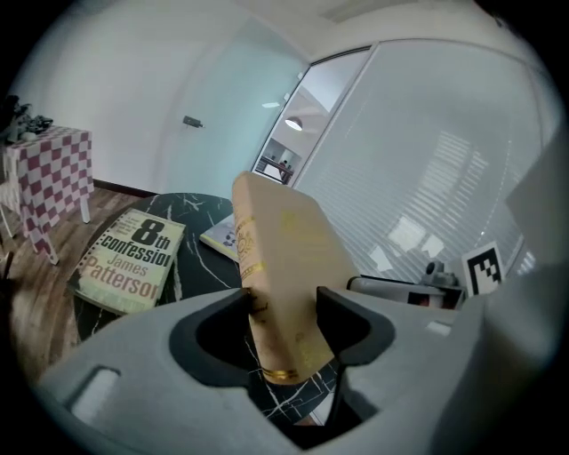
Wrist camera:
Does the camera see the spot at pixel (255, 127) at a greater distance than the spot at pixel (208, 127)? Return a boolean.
True
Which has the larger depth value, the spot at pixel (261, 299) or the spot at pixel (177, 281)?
The spot at pixel (177, 281)
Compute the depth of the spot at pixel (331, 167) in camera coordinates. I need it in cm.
69.4 cm
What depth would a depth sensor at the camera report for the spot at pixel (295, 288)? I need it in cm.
11.1 cm
